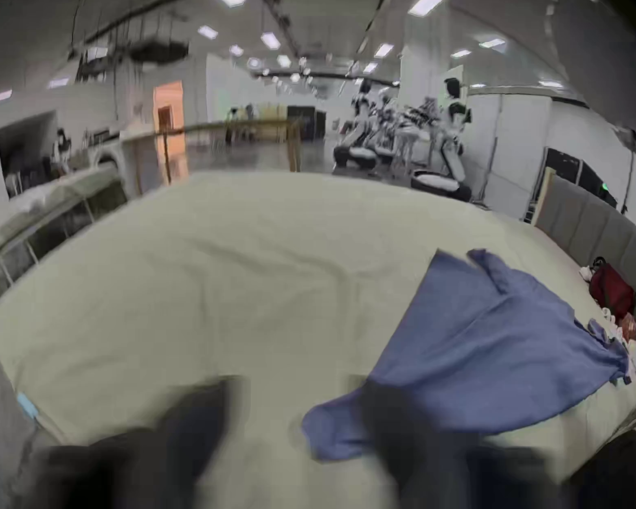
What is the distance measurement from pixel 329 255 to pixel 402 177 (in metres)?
3.771

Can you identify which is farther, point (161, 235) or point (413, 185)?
point (413, 185)

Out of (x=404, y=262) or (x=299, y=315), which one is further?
(x=404, y=262)

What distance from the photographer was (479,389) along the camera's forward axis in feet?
0.503

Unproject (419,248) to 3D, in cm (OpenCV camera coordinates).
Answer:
(22.8, -1.7, 49.4)

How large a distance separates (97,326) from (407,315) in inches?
17.73

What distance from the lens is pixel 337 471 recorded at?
13.4 cm

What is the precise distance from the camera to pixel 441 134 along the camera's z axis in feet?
6.931

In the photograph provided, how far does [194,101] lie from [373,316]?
24.802 ft

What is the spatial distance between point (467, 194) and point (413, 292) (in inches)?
102.68

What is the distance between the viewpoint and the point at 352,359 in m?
0.238

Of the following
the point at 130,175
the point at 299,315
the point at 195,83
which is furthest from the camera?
the point at 195,83

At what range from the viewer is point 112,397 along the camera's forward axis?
0.144 m

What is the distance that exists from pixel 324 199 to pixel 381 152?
441.4 cm

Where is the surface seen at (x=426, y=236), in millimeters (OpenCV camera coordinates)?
(281, -51, 559)

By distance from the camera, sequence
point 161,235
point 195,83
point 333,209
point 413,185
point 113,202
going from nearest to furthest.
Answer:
1. point 161,235
2. point 333,209
3. point 113,202
4. point 413,185
5. point 195,83

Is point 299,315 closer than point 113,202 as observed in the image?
Yes

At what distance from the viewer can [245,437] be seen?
152 millimetres

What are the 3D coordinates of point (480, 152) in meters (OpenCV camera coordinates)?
(2.581, -1.650, 2.896)

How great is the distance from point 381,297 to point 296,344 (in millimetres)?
152

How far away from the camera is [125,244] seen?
414mm

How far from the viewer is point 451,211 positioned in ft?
2.705

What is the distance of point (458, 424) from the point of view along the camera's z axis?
12.7 cm
